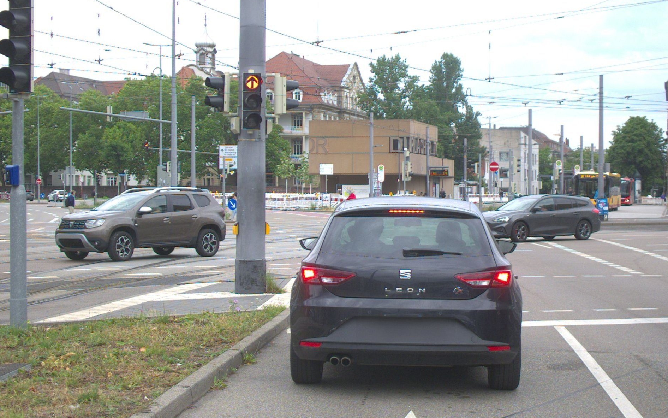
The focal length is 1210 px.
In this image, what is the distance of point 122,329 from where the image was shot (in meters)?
12.1

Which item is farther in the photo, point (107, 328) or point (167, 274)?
point (167, 274)

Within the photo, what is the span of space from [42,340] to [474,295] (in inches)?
180

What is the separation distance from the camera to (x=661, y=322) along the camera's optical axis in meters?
14.5

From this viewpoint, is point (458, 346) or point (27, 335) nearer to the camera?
point (458, 346)

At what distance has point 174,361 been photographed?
31.5 feet

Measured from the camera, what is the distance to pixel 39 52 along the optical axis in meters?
11.4

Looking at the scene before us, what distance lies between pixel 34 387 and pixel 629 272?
1788 cm

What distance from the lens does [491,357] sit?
335 inches

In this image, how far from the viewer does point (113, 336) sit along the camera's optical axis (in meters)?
11.4

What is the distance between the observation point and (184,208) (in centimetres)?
2867

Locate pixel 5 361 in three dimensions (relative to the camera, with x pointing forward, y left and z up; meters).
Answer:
(9.80, 2.66, -1.23)

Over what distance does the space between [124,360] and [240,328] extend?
2.42m

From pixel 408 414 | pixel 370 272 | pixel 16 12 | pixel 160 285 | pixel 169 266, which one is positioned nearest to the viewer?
pixel 408 414

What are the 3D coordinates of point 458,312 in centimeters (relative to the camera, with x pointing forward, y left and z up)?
(848, -87, -72)

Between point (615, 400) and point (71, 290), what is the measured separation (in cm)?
1138

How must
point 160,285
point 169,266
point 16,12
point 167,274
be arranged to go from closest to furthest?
point 16,12, point 160,285, point 167,274, point 169,266

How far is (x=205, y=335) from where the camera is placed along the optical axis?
11.4m

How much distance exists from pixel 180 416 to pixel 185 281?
495 inches

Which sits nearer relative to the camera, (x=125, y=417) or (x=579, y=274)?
(x=125, y=417)

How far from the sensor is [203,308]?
1511cm

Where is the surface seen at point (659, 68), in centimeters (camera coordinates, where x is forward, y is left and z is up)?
(3941, -1060, 455)

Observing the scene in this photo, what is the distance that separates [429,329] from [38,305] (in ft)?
30.2
